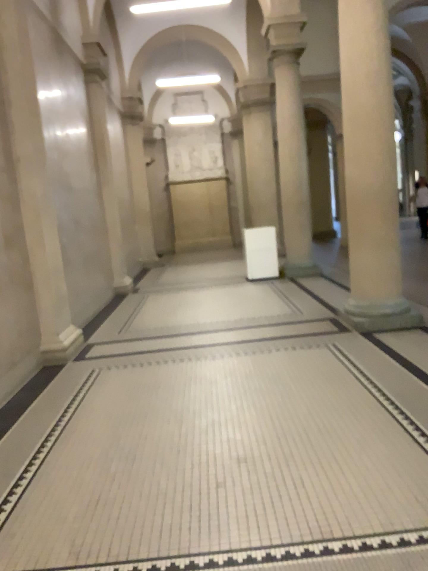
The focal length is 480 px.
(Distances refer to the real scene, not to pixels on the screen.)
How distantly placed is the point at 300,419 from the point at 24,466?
1758mm

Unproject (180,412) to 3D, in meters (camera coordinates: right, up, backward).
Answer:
(-0.25, -0.93, -3.49)

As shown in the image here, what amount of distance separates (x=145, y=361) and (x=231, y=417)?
5.50 feet

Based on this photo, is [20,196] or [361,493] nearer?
[361,493]

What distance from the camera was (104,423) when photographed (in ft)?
11.2

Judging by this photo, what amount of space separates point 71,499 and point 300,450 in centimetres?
129

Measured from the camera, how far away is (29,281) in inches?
190

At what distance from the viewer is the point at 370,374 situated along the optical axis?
3869 mm

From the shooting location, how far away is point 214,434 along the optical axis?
3.10 metres

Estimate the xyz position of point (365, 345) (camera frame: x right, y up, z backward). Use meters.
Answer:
(1.44, -0.59, -4.62)

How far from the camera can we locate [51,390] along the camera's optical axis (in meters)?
4.21

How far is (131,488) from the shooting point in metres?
2.58

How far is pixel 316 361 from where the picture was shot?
4.32 meters

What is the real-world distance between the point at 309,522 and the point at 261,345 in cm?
281

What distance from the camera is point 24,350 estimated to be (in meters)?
4.61

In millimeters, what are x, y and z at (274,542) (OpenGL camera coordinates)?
(253, -1101, -2062)

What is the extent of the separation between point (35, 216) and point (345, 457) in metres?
3.83

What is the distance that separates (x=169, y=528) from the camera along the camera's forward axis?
87.6 inches

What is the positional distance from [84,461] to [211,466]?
79 cm
